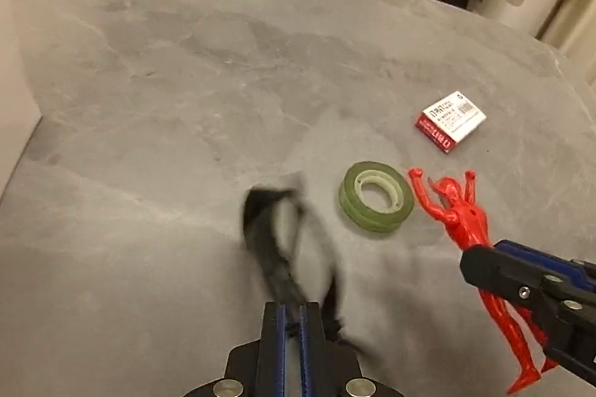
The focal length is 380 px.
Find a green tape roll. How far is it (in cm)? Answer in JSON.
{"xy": [366, 172], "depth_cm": 24.1}
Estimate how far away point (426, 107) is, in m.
0.31
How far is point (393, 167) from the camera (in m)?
0.26
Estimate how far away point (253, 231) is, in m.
0.21
